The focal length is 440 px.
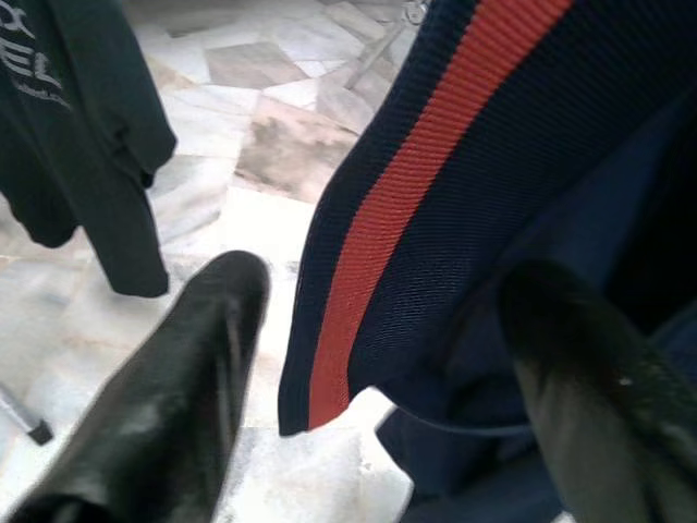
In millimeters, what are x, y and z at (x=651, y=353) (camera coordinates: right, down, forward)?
(46, 14, 66)

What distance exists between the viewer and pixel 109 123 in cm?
47.9

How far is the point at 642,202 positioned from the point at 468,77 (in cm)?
6.3

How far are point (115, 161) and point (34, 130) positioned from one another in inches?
3.97

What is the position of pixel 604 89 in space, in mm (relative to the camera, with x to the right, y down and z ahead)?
(42, -28, 70)

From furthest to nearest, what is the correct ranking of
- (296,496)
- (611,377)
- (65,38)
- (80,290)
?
(80,290)
(296,496)
(65,38)
(611,377)

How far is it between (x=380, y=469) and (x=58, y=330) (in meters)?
0.640

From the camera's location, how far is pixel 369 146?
0.216ft

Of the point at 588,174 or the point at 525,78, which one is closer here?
the point at 525,78

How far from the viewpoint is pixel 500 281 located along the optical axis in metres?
0.099

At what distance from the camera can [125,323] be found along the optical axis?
2.710 feet

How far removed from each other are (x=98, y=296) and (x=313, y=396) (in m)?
0.887

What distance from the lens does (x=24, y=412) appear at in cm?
68.0

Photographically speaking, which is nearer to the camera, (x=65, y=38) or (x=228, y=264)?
(x=228, y=264)

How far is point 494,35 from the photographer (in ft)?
0.199

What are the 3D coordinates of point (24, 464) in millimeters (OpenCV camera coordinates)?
(-506, 313, 675)

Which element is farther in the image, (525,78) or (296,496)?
(296,496)

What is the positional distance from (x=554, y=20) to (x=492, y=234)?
0.136 feet

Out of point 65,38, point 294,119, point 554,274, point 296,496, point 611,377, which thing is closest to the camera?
point 611,377

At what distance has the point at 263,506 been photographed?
0.690m

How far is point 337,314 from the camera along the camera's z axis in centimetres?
8.6

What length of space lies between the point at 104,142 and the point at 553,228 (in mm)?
544

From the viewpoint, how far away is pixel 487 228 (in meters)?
0.088
